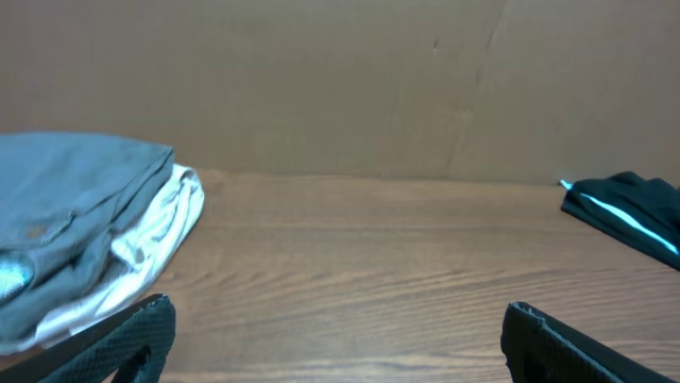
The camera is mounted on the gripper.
Estimate how far the cloth at (x=145, y=246) sits to the left or right of the gripper tips. A rough figure will do. -> Probably 222 mm to the left.
Would the cloth at (x=145, y=246) remain out ahead of the end effector after it moves 100 mm forward? -> Yes.
